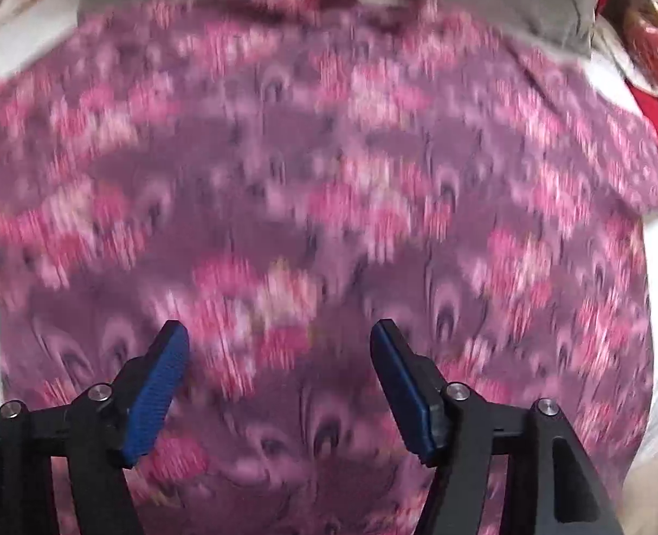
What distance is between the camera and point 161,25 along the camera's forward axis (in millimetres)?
170

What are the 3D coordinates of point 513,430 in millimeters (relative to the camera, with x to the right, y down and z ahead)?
(51, 44, 72)

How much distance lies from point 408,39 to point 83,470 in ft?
0.934

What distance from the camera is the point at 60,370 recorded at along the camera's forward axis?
0.362 ft

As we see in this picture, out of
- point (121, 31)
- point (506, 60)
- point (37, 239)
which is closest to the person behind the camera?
point (37, 239)

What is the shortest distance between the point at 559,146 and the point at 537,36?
0.481 ft

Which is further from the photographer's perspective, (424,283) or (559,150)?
(559,150)

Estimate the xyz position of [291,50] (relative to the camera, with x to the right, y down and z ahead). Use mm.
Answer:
(-20, -138, 180)

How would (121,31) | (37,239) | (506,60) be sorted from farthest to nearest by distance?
(506,60) → (121,31) → (37,239)

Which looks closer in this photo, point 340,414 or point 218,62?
point 340,414

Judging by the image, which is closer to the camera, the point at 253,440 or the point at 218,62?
the point at 253,440

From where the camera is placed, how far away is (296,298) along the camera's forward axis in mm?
144

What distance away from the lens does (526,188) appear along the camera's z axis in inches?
7.01

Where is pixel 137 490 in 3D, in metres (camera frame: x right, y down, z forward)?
(-0.081, 0.104, 0.107)

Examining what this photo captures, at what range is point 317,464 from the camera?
12.6 centimetres

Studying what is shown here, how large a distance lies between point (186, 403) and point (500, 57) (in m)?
0.329

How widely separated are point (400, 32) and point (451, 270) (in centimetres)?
18.1

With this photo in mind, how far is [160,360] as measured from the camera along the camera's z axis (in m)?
0.089

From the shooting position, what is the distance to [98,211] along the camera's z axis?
0.133 meters

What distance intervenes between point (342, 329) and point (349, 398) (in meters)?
0.030

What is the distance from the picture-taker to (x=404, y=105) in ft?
0.599

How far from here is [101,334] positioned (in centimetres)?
12.1

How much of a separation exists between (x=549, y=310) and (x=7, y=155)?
335 millimetres
